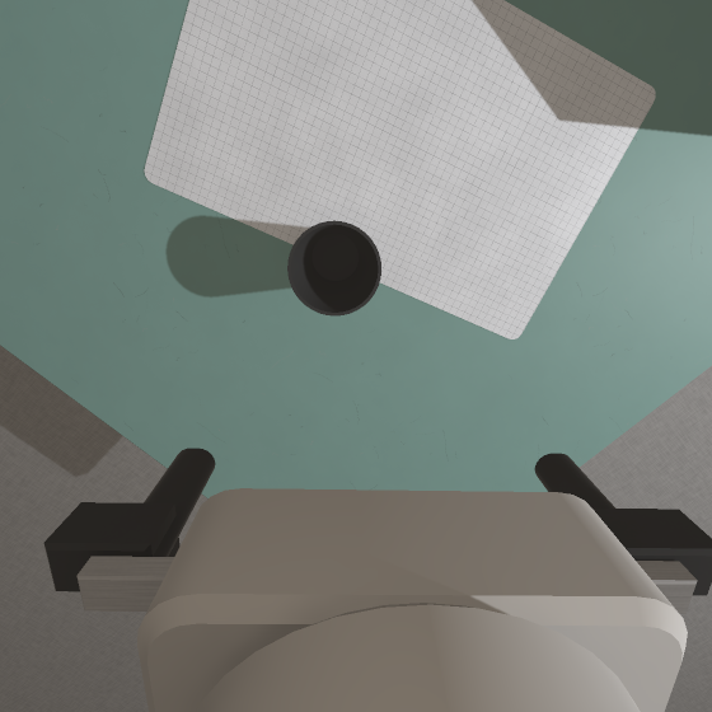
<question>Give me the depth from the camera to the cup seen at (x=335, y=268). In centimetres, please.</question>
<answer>47.1</answer>
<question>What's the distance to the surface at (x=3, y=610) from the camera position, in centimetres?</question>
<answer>165.3</answer>
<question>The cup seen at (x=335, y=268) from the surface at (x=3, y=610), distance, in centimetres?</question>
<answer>206.7</answer>
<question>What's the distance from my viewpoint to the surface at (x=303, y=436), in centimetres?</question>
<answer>54.0</answer>
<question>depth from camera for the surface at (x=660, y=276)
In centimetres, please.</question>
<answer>49.3</answer>
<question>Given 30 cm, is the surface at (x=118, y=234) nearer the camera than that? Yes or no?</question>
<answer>No.</answer>
